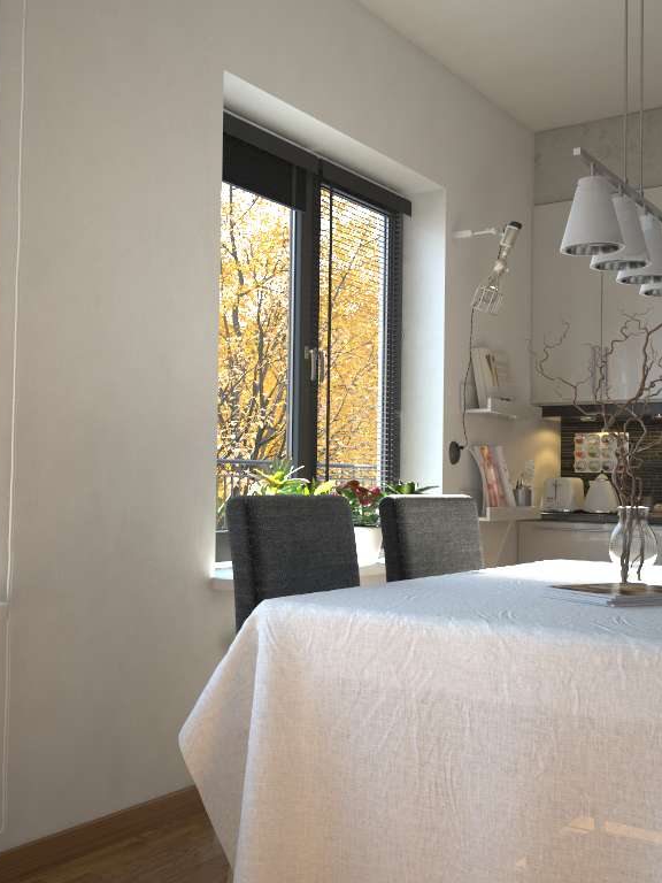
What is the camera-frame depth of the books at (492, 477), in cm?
464.3
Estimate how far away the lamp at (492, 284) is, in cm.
439.1
